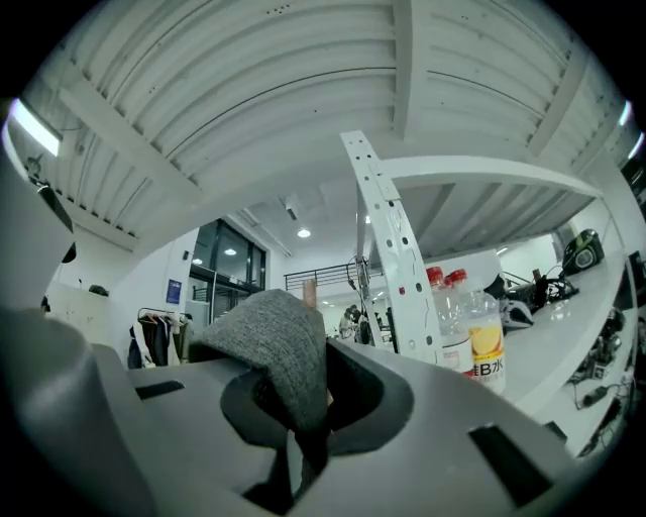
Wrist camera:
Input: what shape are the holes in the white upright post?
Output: The holes in the post look small and roundish.
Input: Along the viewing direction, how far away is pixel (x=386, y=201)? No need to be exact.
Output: Maybe 20 cm.
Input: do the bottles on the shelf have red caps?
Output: Yes, red caps.
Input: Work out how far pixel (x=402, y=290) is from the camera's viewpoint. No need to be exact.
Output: Around 16 cm.
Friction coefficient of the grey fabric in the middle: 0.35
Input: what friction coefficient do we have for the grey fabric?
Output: The grey fabric's friction coefficient is 0.35.
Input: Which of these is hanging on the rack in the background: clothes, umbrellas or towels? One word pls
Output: Clothes
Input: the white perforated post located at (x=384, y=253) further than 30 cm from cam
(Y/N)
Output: N
